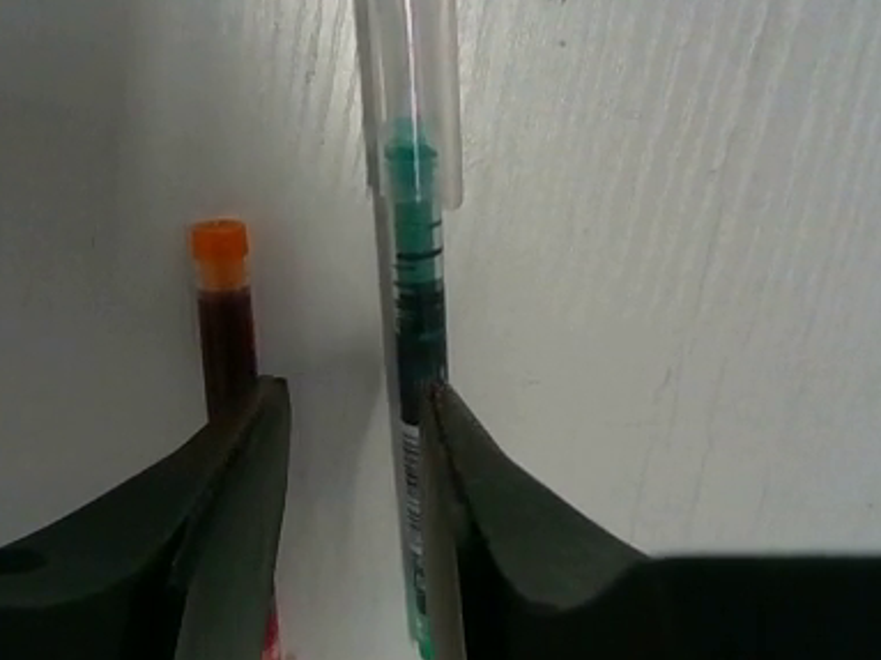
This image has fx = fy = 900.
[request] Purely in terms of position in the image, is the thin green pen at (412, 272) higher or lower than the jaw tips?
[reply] Higher.
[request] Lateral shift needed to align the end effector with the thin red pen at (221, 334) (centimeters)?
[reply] 2.3 cm to the left.
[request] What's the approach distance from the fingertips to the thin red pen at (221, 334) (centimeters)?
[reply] 1.3 cm.
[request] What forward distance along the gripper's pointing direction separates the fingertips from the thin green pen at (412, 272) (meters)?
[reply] 0.025 m.
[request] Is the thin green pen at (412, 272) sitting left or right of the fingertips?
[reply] Right.
